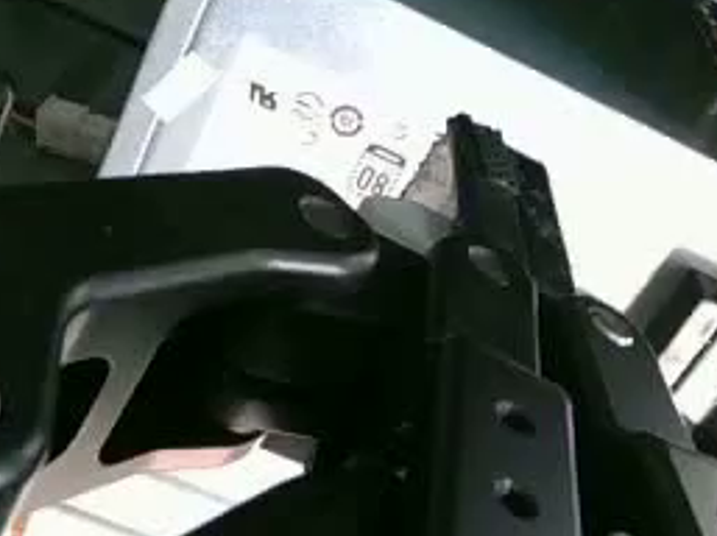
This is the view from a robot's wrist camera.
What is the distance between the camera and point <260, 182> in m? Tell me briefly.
Around 0.116 m.
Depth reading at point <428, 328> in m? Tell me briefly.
I'd estimate 0.107 m.
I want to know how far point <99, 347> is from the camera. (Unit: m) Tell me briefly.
Close to 0.095 m.
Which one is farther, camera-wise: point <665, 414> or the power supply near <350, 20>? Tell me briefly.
That would be the power supply near <350, 20>.
